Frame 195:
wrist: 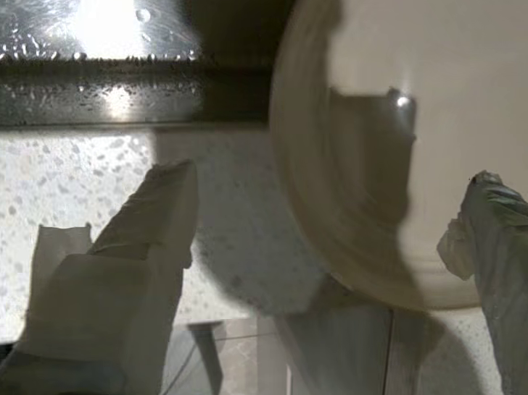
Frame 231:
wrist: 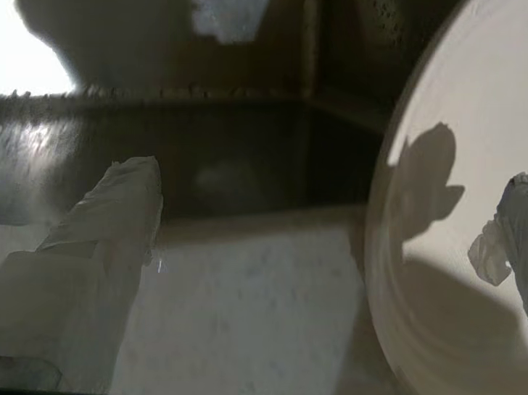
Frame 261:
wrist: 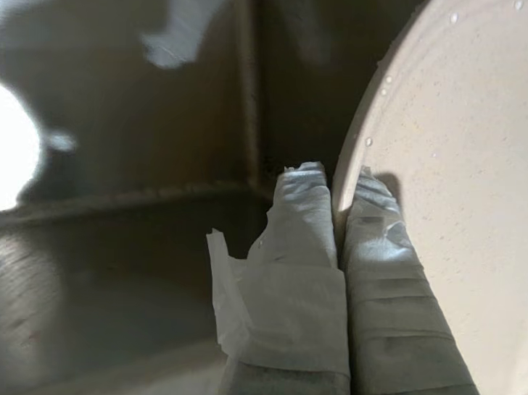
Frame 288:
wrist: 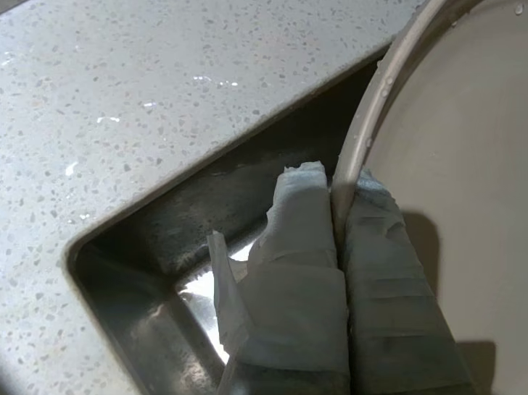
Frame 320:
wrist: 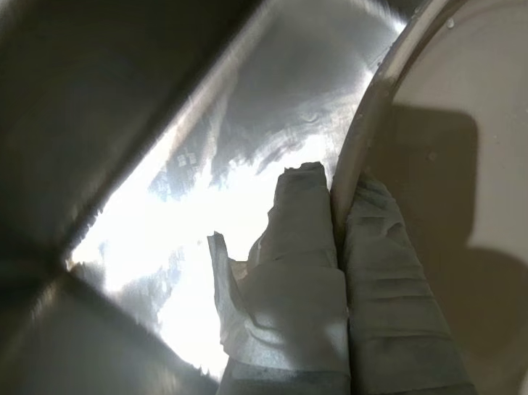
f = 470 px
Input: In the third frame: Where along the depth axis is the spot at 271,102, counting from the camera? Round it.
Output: 36 centimetres
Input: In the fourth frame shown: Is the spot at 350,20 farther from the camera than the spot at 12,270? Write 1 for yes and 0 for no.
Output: 1
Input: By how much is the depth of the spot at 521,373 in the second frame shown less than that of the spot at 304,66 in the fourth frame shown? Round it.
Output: 12 centimetres
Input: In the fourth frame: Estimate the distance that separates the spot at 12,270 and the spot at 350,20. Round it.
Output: 26 centimetres
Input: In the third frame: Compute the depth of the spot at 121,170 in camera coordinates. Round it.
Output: 35 centimetres
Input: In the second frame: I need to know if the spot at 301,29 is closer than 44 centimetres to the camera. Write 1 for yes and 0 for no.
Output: 1
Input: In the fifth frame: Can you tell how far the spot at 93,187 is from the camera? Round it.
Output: 40 centimetres
